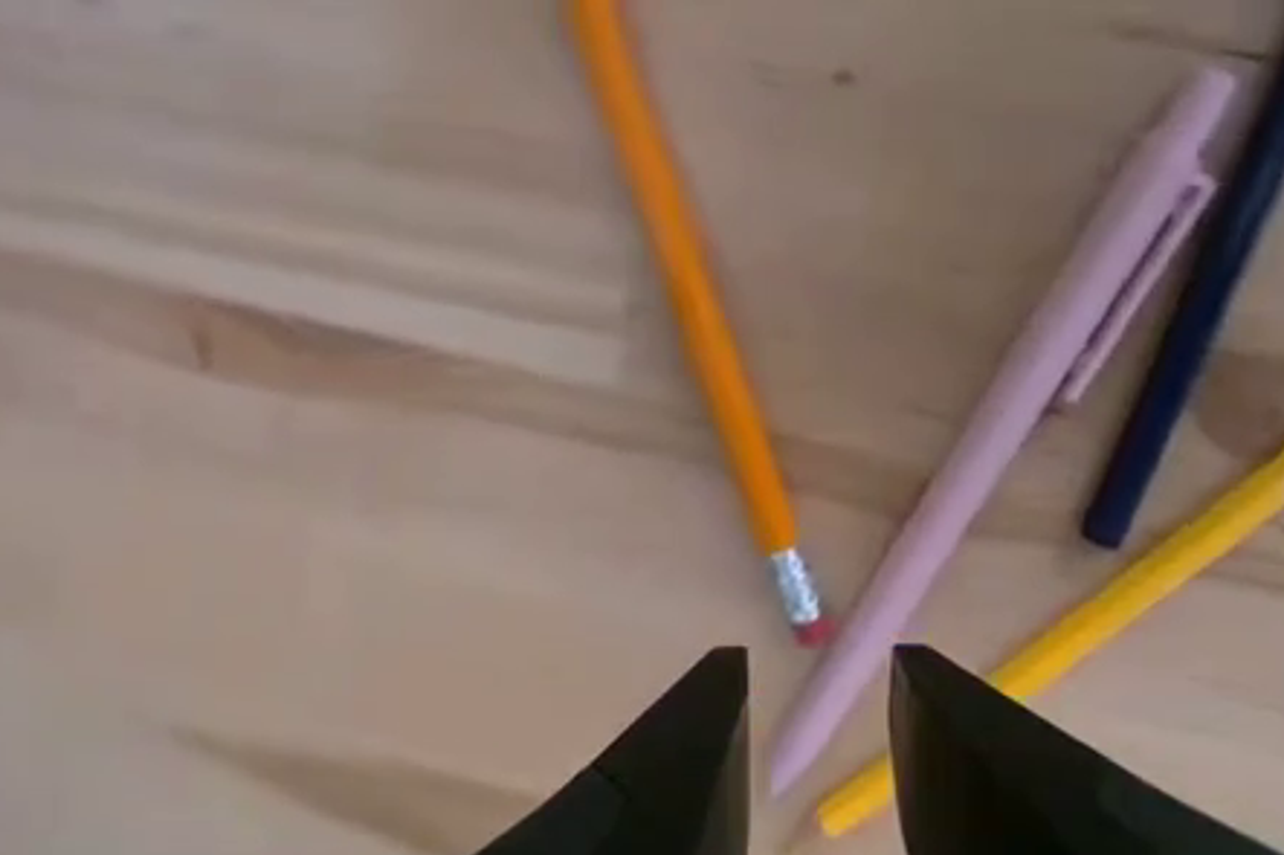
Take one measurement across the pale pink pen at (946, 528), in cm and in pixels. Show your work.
True span ≈ 14.3 cm
Edge pixels: (779, 793), (1233, 79)
Apparent span = √((1233 − 779)² + (793 − 79)²) = 846 px
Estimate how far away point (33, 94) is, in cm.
16.3
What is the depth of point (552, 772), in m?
0.197
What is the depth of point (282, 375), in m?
0.175
